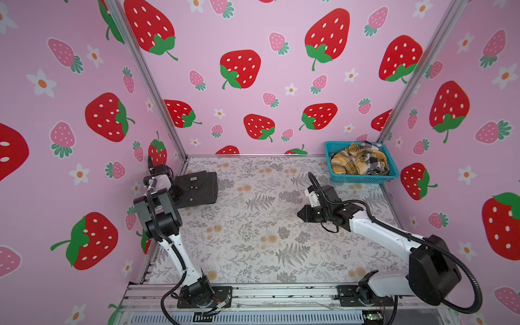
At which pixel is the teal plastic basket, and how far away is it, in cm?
(338, 178), 105.5 cm
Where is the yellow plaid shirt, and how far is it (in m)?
(350, 161), 1.056 m
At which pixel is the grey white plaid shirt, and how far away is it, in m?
(375, 166), 1.015 m
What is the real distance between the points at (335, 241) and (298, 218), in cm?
19.3
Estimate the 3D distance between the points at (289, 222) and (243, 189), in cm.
30.2
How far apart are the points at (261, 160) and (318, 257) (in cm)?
63.0
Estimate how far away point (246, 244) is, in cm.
88.8
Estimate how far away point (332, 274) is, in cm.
80.9
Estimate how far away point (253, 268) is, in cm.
82.3
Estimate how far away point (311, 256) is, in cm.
85.4
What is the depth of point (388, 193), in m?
1.12
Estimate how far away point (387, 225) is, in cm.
51.6
